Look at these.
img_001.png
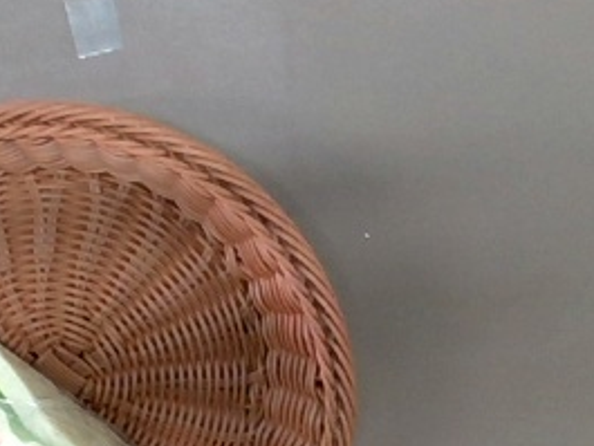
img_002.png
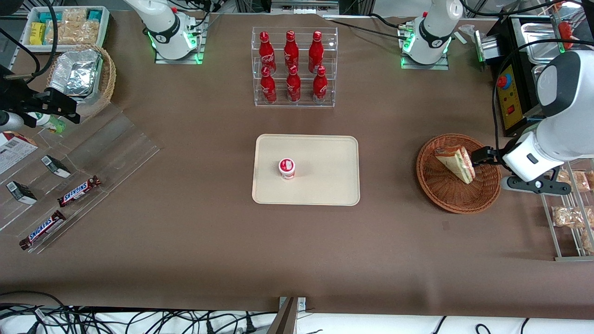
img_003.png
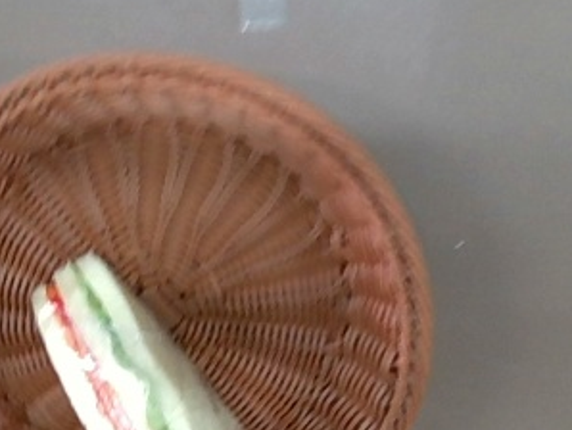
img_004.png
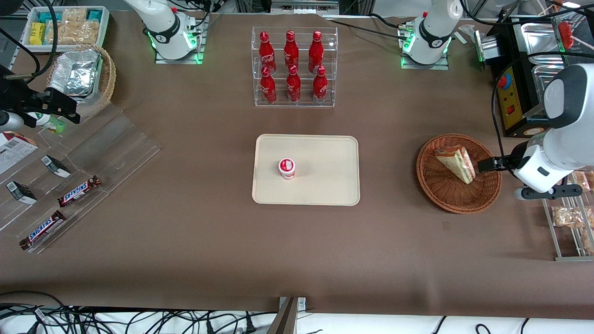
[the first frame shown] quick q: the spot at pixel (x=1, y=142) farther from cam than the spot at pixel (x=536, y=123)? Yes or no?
No
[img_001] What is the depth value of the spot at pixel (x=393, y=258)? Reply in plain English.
Roughly 47.4 cm from the viewpoint.
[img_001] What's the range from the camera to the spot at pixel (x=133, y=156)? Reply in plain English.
That's 39.3 cm.
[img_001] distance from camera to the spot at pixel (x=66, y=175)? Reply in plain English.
It's about 43.4 cm away.
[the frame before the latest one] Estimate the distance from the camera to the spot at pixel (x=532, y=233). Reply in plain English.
The camera is 44.3 cm from the spot at pixel (x=532, y=233).
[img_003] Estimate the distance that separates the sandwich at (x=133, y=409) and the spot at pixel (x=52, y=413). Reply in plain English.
It comes to 11.4 cm.
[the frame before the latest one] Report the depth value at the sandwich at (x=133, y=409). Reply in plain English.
The camera is 35.6 cm from the sandwich at (x=133, y=409).
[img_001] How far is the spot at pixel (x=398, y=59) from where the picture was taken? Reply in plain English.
Roughly 45.5 cm.
